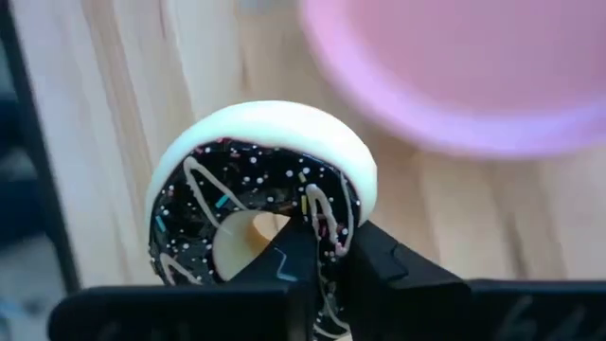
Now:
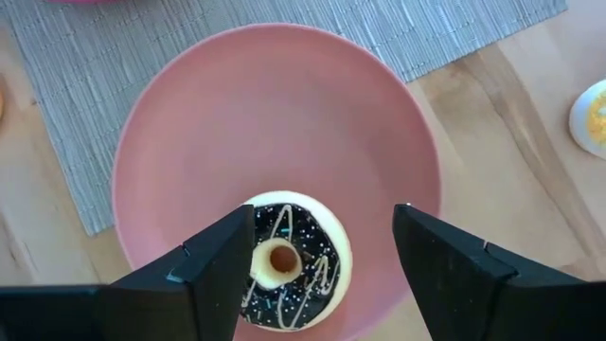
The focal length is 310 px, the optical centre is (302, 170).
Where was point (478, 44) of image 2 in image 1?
out of view
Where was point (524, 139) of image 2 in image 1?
out of view
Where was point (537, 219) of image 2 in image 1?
out of view
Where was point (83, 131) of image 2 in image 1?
out of view
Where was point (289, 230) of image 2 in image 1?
moved
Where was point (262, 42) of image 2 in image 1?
out of view
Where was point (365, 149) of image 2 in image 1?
out of view
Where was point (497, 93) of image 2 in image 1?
out of view
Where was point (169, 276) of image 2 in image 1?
on the gripper
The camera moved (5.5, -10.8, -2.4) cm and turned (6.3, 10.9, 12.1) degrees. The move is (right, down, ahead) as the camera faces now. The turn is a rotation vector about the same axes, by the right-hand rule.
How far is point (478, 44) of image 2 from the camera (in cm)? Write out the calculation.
Match in image 1: out of view, so can't triangulate
Depth ≈ 20.2 cm
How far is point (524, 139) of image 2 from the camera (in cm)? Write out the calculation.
Match in image 1: out of view, so can't triangulate
Depth ≈ 20.0 cm
